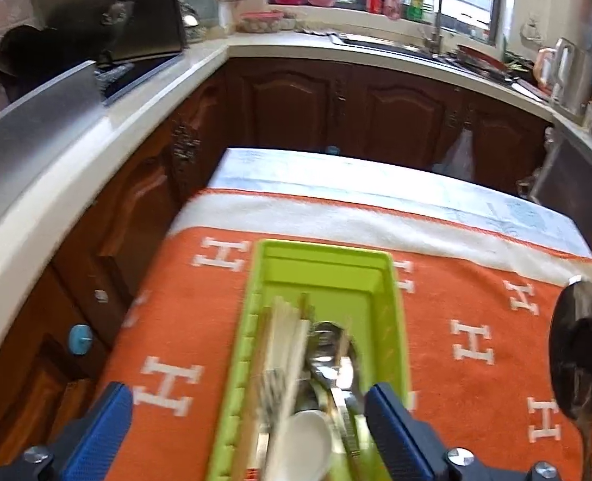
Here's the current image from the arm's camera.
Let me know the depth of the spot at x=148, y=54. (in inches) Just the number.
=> 30.1
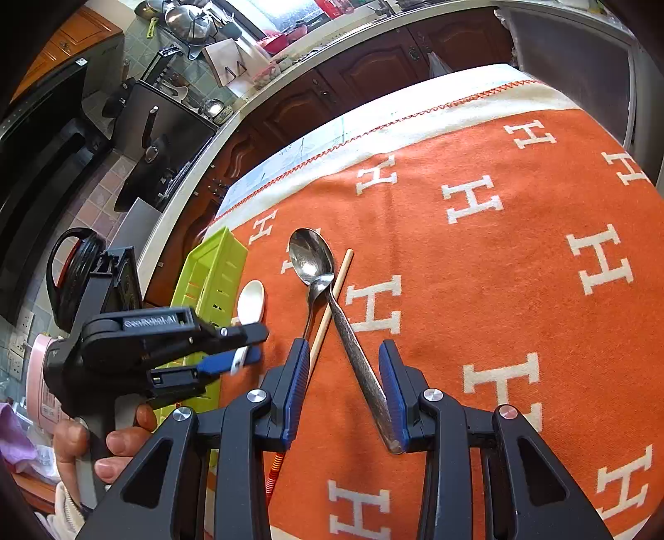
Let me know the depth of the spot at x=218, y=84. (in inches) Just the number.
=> 30.0
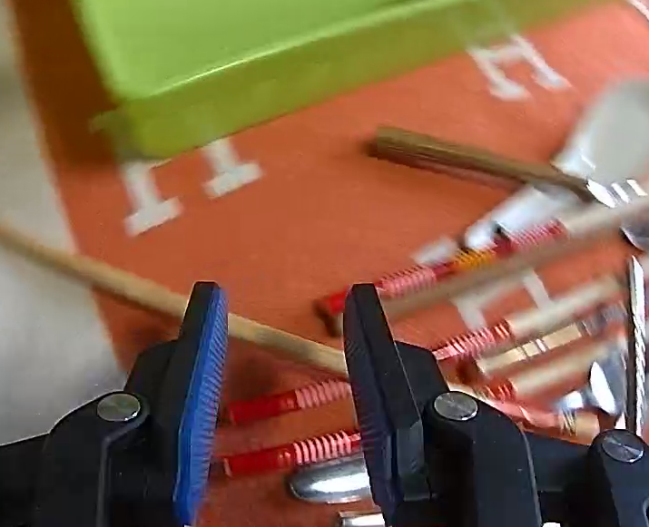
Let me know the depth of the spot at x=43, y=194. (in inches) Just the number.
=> 6.6
